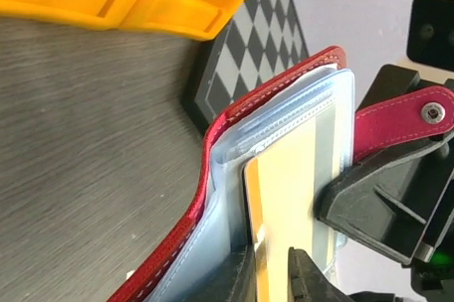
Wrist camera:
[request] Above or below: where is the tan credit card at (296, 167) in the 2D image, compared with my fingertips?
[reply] above
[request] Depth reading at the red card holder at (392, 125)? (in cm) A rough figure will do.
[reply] approx. 19 cm
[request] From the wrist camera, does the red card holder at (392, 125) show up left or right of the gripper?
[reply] right
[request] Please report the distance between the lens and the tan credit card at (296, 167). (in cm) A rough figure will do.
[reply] approx. 15 cm
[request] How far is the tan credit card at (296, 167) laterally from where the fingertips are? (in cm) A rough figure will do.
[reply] 1 cm right
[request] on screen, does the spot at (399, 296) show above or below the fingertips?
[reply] below
